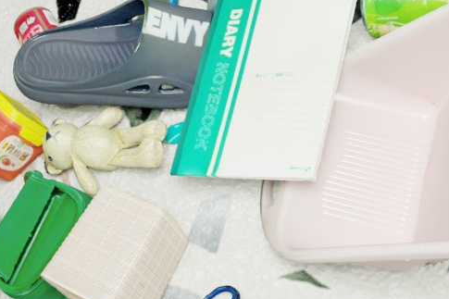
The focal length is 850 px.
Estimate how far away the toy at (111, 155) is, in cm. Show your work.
Edge pixels: (43, 163), (167, 132)
True size ≈ 13.5 cm
Size in pixels = √((167 − 43)² + (163 − 132)²) = 128 px
Distance = focal length × true size ÷ size in pixels = 850 × 13.5 ÷ 128 = 89.6 cm
